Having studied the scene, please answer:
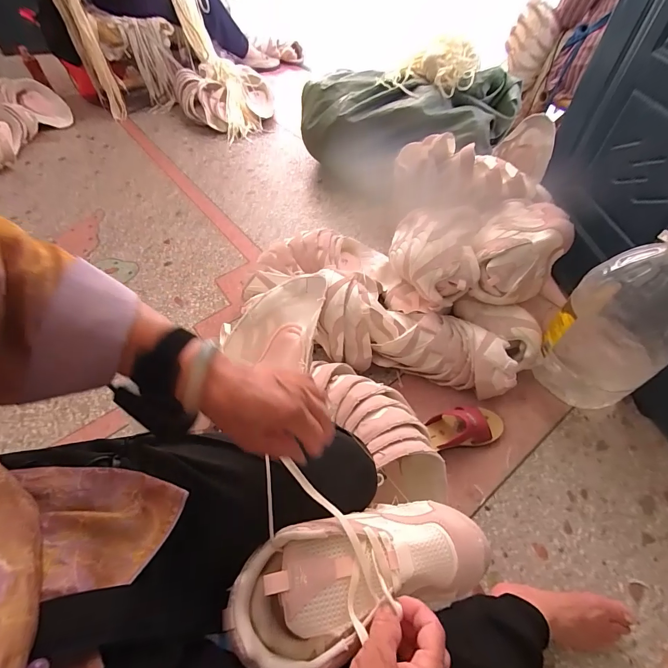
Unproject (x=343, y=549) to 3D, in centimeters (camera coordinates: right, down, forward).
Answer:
(0.9, 20.2, 33.5)

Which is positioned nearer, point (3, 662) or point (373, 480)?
point (3, 662)

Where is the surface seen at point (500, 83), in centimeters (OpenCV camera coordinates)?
(54.0, -81.3, 116.0)

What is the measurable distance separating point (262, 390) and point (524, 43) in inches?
64.31

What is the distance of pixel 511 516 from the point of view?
68.7 cm

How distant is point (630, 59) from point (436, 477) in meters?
0.946

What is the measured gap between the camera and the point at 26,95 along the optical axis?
149.2 centimetres

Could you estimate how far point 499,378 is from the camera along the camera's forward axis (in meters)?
0.733

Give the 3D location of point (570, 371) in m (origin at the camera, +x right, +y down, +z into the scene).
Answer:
(0.512, 0.082, 0.774)

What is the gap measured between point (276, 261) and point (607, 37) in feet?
2.993

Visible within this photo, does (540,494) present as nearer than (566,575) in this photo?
No

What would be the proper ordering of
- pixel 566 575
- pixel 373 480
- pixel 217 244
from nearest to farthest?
pixel 373 480 → pixel 566 575 → pixel 217 244

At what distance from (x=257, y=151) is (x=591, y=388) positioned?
1.432 meters

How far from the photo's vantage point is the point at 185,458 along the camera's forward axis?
346 millimetres

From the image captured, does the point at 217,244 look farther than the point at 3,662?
Yes

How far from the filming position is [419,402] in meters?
0.847

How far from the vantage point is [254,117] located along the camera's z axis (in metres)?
1.560

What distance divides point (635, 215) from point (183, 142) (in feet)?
5.268

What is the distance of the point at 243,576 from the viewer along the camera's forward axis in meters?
0.329

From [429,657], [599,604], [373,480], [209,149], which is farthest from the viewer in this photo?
[209,149]

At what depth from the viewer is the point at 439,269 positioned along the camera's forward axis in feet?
2.484

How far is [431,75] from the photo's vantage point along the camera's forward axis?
1.112 m

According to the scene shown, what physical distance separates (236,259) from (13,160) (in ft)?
3.469
